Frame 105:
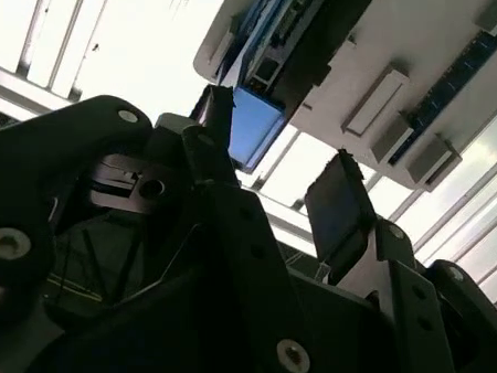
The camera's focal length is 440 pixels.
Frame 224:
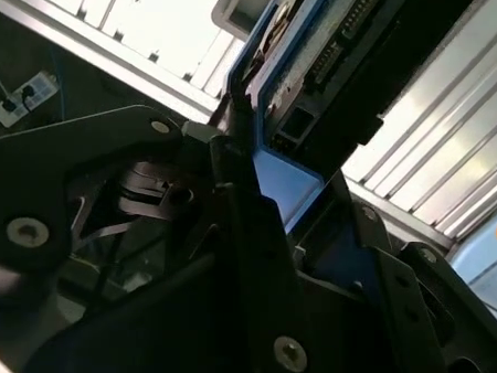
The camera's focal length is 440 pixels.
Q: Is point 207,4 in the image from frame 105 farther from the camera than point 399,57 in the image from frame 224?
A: yes
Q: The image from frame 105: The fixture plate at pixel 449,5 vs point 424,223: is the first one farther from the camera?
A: no
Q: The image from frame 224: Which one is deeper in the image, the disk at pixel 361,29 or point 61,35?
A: point 61,35
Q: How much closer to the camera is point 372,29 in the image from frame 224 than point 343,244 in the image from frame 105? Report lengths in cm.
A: 2.2
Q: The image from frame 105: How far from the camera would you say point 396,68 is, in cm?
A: 30.0
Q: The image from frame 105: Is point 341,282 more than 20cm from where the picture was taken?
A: no
